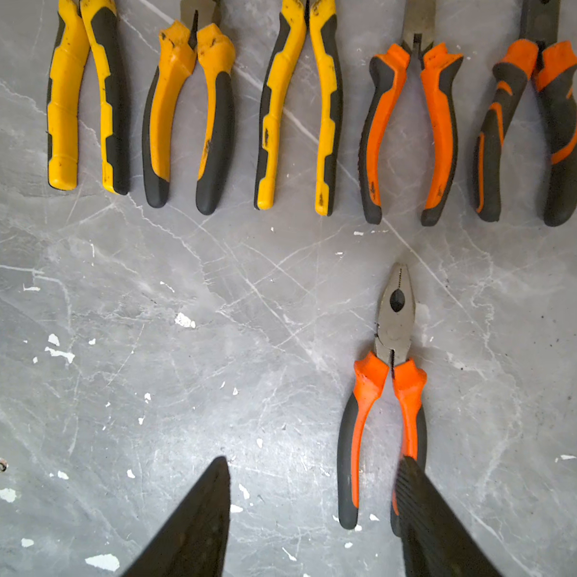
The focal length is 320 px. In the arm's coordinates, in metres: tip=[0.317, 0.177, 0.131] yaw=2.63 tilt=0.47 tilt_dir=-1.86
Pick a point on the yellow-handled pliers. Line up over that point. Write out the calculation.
Yellow-handled pliers: pixel (90, 27)
Spot straight below the gripper: (328, 369)
Gap right in the picture ≈ -0.154 m
Gap up in the picture ≈ 0.207 m
Picture right, in the arm's axes = (cos(yaw), sin(yaw)) = (cos(2.63), sin(2.63)) = (-0.872, 0.490)
Picture up, in the arm's axes = (-sin(yaw), cos(yaw)) = (-0.490, -0.872)
Move = gap right * picture right + gap up * picture up = -0.154 * (-0.872, 0.490) + 0.207 * (-0.490, -0.872) = (0.033, -0.256) m
New position = tip + move = (0.317, 0.177) + (0.033, -0.256) = (0.350, -0.079) m
Length of the move = sqrt(0.033^2 + (-0.256)^2) = 0.258 m
Lined up before the move (within 0.02 m)? 0.258 >= 0.02, so no
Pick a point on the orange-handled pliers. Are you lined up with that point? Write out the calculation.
Orange-handled pliers: pixel (388, 359)
Spot straight below the gripper: (328, 369)
Gap right in the picture ≈ 0.038 m
Gap up in the picture ≈ 0.011 m
Picture right, in the arm's axes = (cos(yaw), sin(yaw)) = (cos(2.63), sin(2.63)) = (-0.872, 0.490)
Picture up, in the arm's axes = (-sin(yaw), cos(yaw)) = (-0.490, -0.872)
Move = gap right * picture right + gap up * picture up = 0.038 * (-0.872, 0.490) + 0.011 * (-0.490, -0.872) = (-0.039, 0.009) m
New position = tip + move = (0.317, 0.177) + (-0.039, 0.009) = (0.278, 0.186) m
Length of the move = sqrt((-0.039)^2 + 0.009^2) = 0.040 m
Lined up (within 0.02 m)? 0.040 >= 0.02, so no
